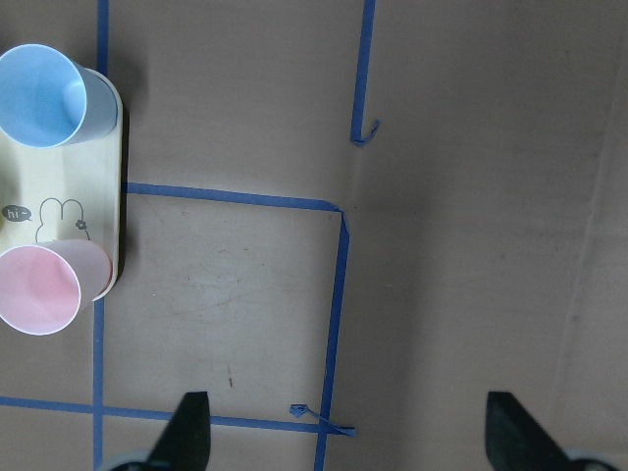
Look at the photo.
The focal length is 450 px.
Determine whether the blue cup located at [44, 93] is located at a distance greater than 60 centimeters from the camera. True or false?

False

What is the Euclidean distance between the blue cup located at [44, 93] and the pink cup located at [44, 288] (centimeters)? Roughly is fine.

~18 centimeters

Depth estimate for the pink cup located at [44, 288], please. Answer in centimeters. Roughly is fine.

~42 centimeters

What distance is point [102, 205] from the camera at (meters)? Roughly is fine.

~0.44 meters

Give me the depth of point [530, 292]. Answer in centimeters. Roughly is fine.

~46 centimeters

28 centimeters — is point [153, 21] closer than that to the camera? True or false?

False

